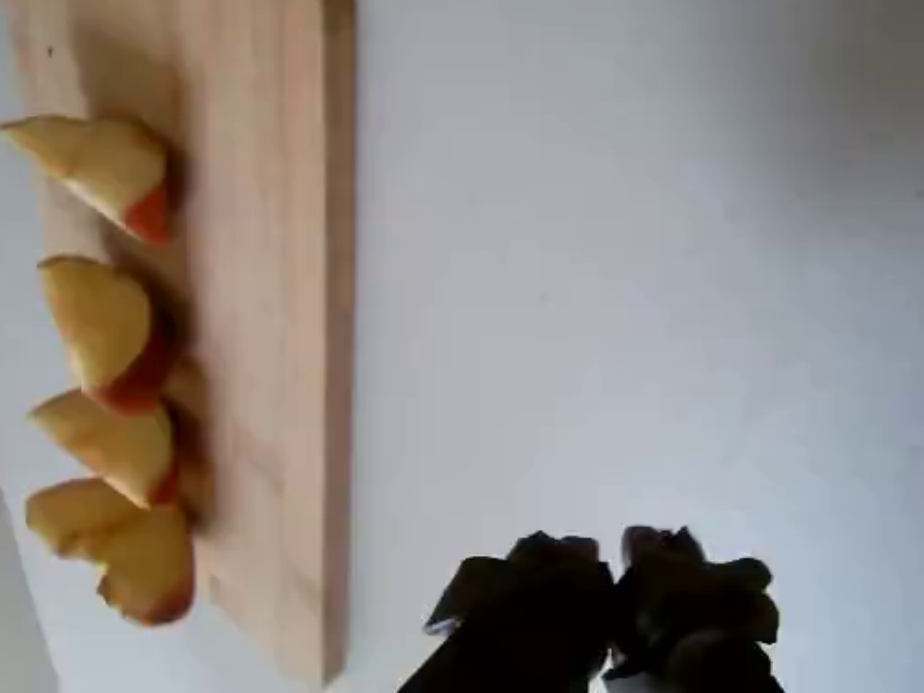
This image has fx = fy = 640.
**What's the overall length of the slice near (x=109, y=328) in centimetres?**
5 centimeters.

**Now determine: the slice near (x=109, y=328) or the board near (x=204, y=28), which is farther from the camera?**
The slice.

